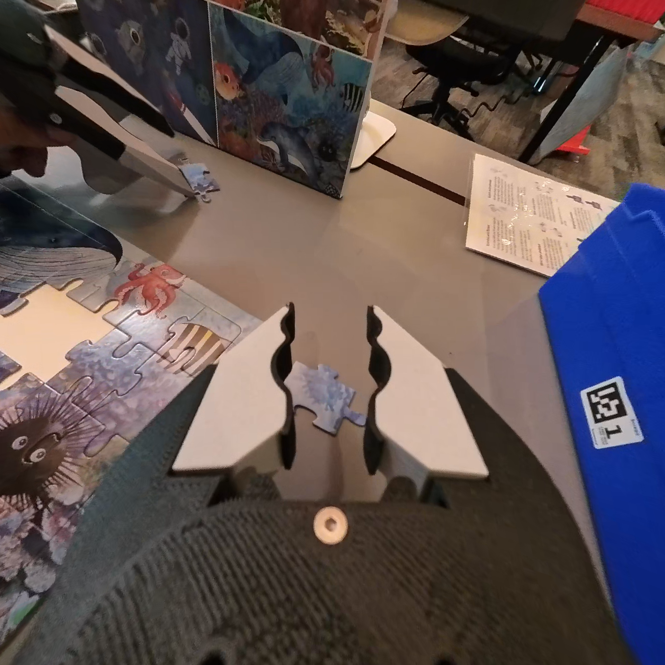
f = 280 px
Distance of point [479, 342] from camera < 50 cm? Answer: Yes.
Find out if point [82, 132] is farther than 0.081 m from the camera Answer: Yes.
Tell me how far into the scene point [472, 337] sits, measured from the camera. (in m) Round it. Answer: I'd estimate 0.23 m.
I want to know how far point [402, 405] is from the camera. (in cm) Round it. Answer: Approximately 8 cm.
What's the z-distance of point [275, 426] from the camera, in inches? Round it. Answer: Estimated at 3 in.
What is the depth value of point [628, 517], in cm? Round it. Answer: Somewhere near 15 cm.
